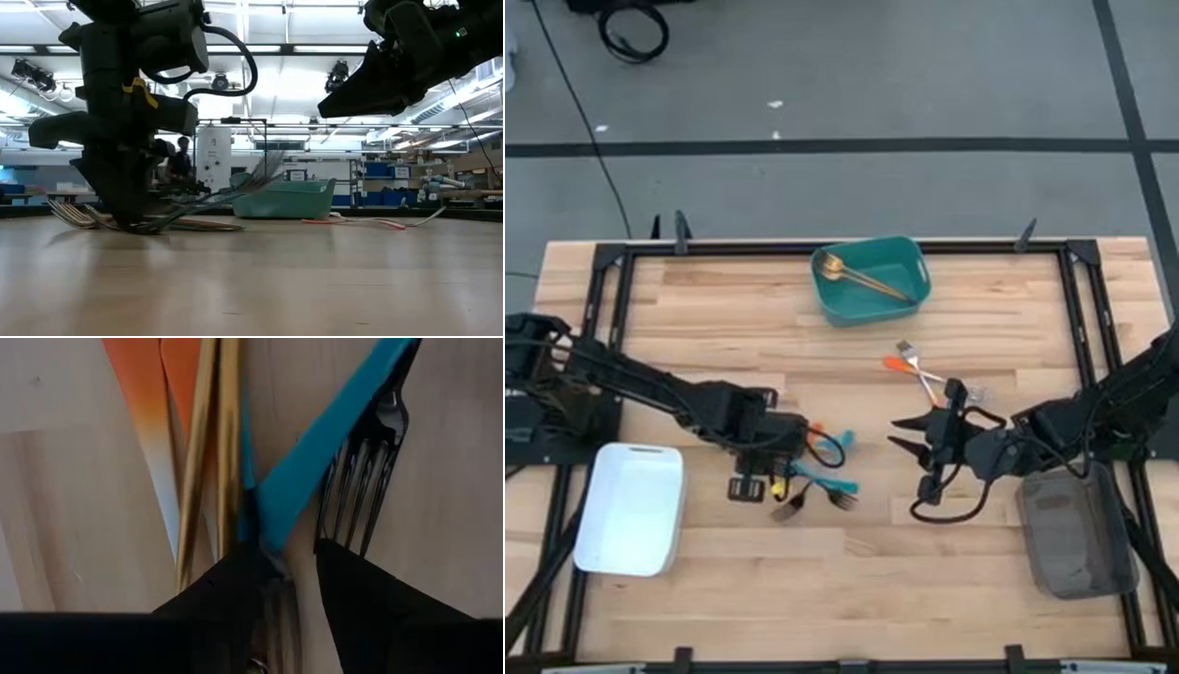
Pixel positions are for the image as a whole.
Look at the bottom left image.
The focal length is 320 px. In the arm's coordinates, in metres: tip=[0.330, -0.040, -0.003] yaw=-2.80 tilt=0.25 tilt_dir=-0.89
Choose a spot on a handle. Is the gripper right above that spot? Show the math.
Handle: at (267, 529)
Spot straight below the gripper: (293, 555)
Error right in the image ≈ -0.009 m
Error up in the image ≈ 0.010 m
Image right, in the arm's axes = (cos(yaw), sin(yaw)) = (cos(-2.80), sin(-2.80)) = (-0.942, -0.335)
Image up, in the arm's axes = (-sin(yaw), cos(yaw)) = (0.335, -0.942)
Move = error right * image right + error up * image up = -0.009 * (-0.942, -0.335) + 0.010 * (0.335, -0.942) = (0.012, -0.006) m
Goal = tip + move = (0.330, -0.040) + (0.012, -0.006) = (0.342, -0.046) m
Length of the move = sqrt(0.012^2 + (-0.006)^2) = 0.013 m
Lined up (within 0.02 m)? 0.013 < 0.02, so yes
